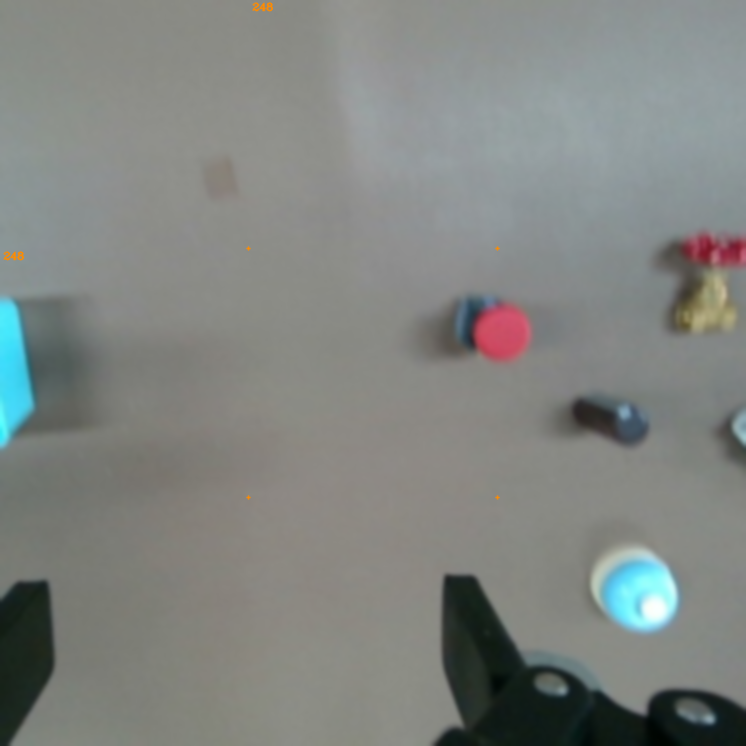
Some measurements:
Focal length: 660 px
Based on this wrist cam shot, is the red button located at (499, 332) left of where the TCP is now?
Nope
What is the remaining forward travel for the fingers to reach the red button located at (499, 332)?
0.294m
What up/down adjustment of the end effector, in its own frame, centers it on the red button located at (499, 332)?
Up: 0.045m
